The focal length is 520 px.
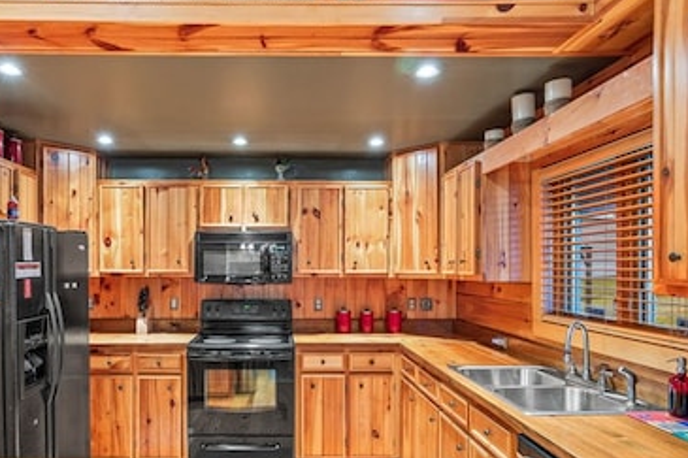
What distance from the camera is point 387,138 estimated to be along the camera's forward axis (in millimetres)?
3881

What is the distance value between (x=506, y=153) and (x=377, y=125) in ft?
2.84

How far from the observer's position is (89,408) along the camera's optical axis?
3165 mm

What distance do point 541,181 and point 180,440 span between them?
9.60 feet

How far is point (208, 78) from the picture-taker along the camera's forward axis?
260 cm

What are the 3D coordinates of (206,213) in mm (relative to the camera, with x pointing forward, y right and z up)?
(4020, -1100, 110)

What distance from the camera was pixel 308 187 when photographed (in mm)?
4185

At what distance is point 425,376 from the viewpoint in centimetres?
313

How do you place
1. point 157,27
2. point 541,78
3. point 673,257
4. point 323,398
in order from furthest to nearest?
1. point 323,398
2. point 541,78
3. point 157,27
4. point 673,257

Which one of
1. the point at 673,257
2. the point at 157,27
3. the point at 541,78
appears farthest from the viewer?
the point at 541,78

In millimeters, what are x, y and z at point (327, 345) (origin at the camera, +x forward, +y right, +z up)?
(3792, -140, -878)

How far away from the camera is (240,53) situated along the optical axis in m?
2.32

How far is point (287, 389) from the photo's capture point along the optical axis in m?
3.61

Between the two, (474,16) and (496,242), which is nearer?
(474,16)

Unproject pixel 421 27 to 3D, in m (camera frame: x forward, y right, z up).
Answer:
(2.23, 0.29, 0.79)

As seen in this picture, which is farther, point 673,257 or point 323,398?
point 323,398

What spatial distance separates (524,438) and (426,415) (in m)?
1.30

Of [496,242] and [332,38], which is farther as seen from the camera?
[496,242]

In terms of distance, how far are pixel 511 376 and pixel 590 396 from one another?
528 mm

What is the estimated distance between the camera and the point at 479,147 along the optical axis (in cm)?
407

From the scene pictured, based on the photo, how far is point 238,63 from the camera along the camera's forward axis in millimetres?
2426

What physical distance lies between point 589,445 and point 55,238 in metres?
2.62

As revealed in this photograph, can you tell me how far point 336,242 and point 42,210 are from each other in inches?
88.7
